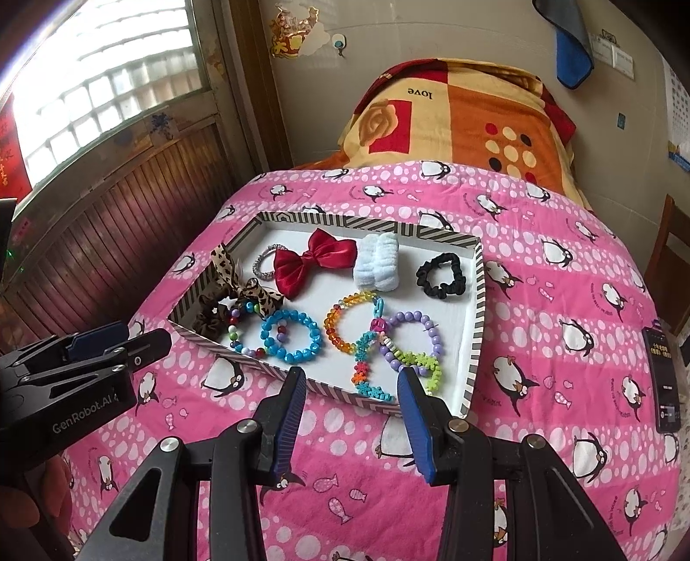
the surface at column 444, row 182 depth: 16.3 inches
distance camera to the surface at column 191, row 302: 11.9 inches
the surface at column 379, row 334 observed depth: 9.8 inches
viewer distance to the surface at column 405, row 282: 12.1 inches
far object the surface at column 253, row 438 vs the surface at column 263, row 279: The surface at column 263, row 279
distance from camera to the surface at column 509, row 215: 14.0 inches
